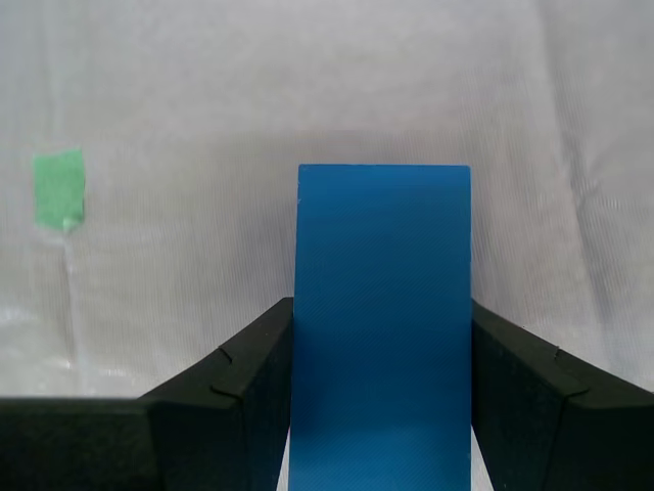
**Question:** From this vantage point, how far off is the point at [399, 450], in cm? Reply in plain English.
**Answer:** The camera is 8.3 centimetres from the point at [399, 450].

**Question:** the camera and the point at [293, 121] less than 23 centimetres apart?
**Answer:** yep

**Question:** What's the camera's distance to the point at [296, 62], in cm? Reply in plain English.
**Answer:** 13.4 centimetres, roughly.

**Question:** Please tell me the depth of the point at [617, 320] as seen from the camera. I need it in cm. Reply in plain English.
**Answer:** 12.0 centimetres, roughly.

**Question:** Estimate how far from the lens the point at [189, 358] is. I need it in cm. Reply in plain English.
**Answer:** Depth: 12.9 centimetres.

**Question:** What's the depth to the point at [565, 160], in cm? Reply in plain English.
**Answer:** Close to 12.5 centimetres.

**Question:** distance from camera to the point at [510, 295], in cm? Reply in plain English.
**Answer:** Close to 12.2 centimetres.

